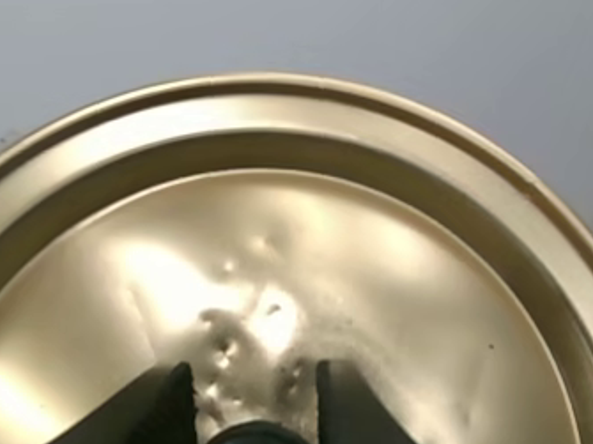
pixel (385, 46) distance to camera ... 436mm
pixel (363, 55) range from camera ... 432mm
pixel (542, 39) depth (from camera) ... 471mm
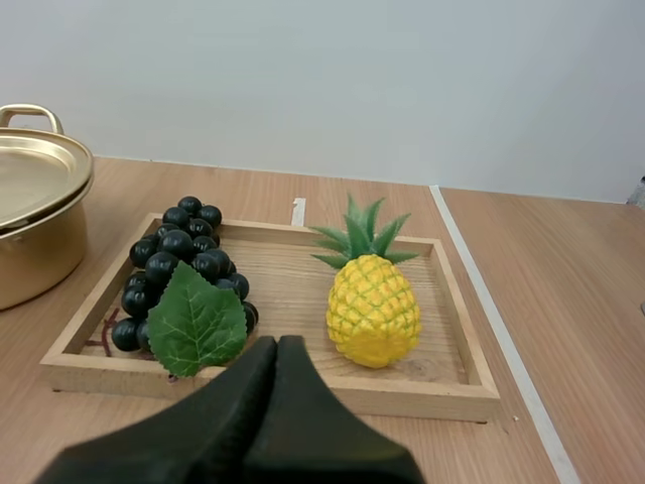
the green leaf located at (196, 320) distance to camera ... 217mm
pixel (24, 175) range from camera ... 277mm
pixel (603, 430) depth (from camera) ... 241mm
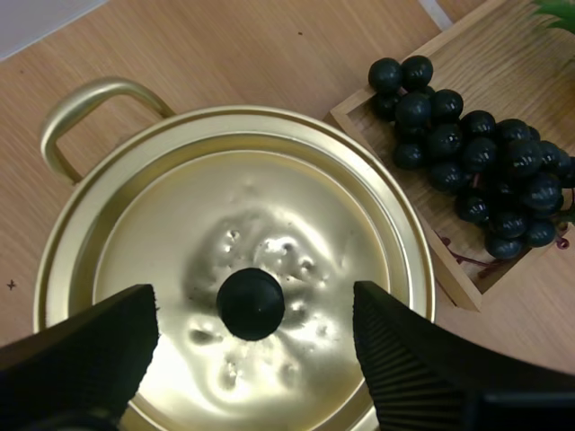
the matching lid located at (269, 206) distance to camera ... 158mm
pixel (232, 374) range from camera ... 147mm
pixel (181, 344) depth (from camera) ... 145mm
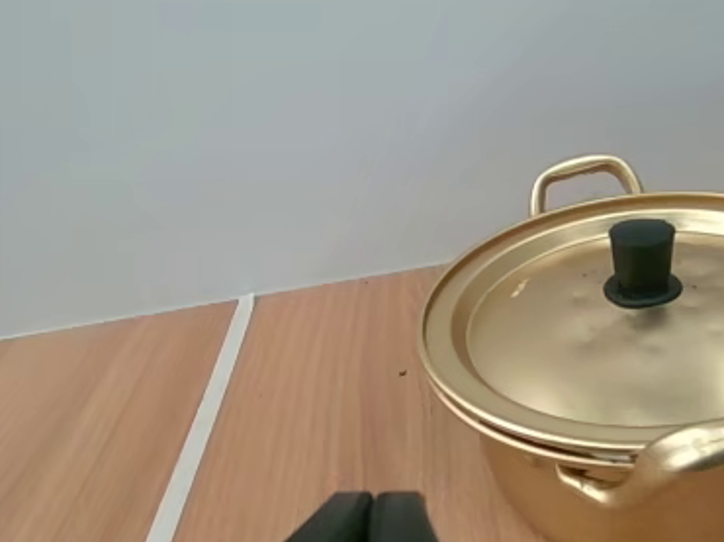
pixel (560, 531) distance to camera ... 256mm
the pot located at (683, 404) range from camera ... 217mm
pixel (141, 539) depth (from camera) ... 329mm
